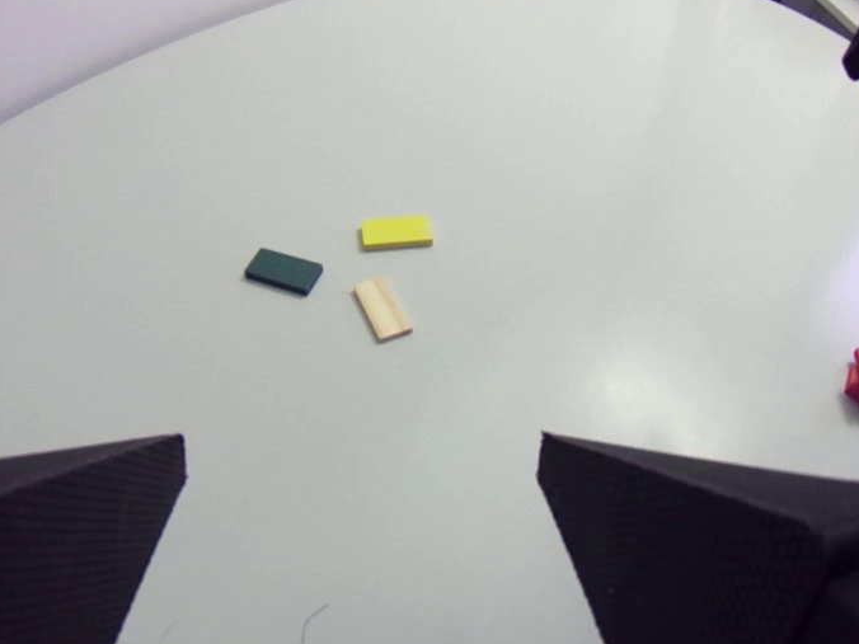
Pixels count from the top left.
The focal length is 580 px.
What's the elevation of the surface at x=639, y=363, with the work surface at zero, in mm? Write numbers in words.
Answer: zero millimetres
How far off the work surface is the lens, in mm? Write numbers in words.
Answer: two hundred forty-nine millimetres
